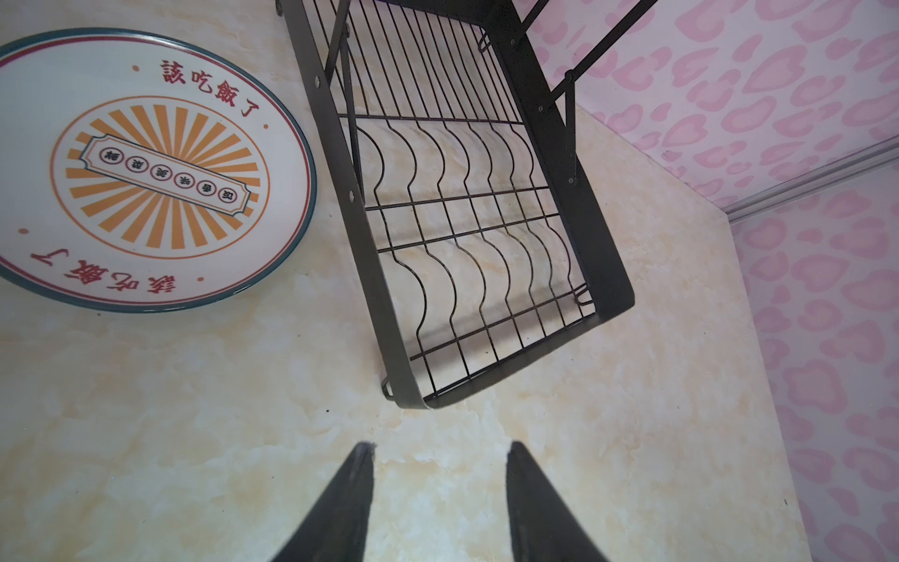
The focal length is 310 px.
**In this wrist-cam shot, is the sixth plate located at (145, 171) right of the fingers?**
no

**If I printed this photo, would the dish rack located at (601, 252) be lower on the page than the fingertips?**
no

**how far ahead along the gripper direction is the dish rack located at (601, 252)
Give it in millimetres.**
281 millimetres

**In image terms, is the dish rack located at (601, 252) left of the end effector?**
no

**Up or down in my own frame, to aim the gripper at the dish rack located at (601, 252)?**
down

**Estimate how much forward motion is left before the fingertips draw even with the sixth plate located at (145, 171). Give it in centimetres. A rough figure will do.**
17 centimetres

